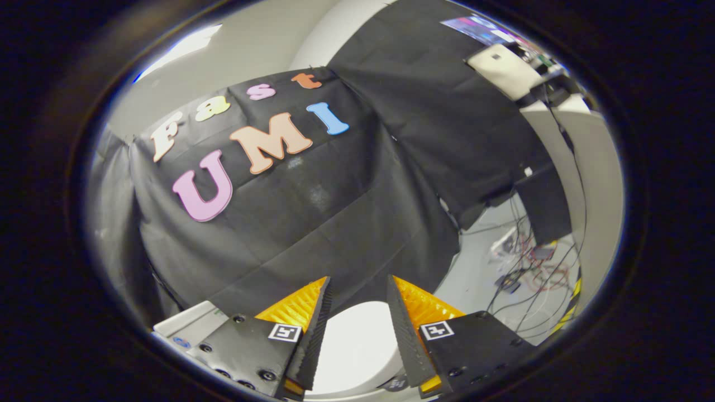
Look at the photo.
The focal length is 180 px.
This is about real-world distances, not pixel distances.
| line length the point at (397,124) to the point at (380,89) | 309 millimetres |
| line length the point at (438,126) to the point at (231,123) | 1090 millimetres |
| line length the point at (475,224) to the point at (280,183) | 1168 millimetres |
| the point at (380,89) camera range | 921 millimetres |
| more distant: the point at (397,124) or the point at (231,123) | the point at (397,124) |
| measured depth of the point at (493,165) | 780 millimetres |
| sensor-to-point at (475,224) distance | 1041 millimetres |
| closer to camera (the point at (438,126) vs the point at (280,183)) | the point at (280,183) |
